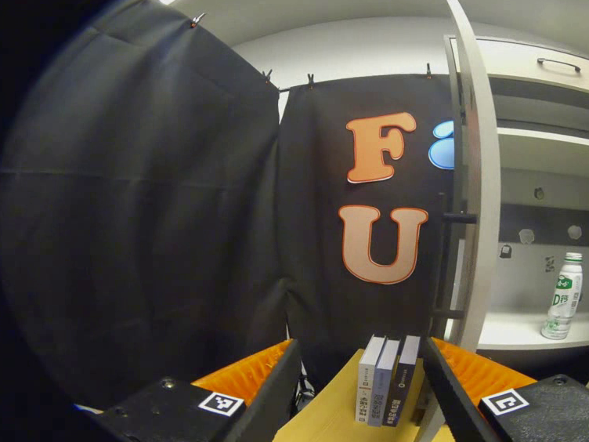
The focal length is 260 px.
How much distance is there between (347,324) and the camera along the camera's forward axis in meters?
0.897

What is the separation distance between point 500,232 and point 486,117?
0.546 m

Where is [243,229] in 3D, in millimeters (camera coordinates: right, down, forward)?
(-181, 32, 880)

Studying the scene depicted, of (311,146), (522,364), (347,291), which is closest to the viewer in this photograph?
(522,364)

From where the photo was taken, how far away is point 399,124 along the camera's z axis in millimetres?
837

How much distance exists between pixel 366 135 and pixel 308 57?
750mm

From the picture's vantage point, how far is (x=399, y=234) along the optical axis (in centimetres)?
79.6

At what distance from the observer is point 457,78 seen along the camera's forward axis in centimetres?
35.7

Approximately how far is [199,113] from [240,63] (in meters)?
0.378

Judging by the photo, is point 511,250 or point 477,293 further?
point 511,250

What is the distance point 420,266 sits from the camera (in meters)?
0.751

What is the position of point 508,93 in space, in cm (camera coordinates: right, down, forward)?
(45.7, -35.3, 34.6)

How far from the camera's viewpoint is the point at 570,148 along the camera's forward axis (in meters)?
0.241

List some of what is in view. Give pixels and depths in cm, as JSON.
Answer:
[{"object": "white cabinet", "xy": [554, 145], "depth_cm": 26.4}, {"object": "bottle", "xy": [564, 295], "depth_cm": 22.6}]

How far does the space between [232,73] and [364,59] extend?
2.176 feet

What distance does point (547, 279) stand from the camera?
1.311 feet

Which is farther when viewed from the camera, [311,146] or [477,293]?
[311,146]

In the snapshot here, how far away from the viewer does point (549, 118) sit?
35.2 centimetres
